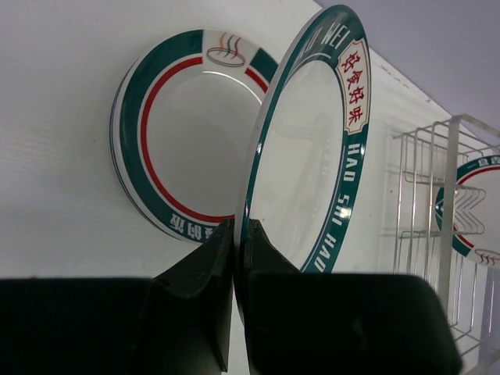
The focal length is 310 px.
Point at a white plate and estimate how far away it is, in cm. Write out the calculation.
Pixel: (476, 206)
Edges: (476, 159), (476, 261)
Apparent span = 261 - 159 = 102 px
Real span: about 18.3 cm
Distance from the camera = focal length * real span / apparent span = 310 * 18.3 / 102 = 55.6 cm
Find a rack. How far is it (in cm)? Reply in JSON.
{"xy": [434, 148], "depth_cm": 59.9}
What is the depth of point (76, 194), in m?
0.244
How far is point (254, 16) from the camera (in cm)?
33.7
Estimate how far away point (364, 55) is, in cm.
21.6
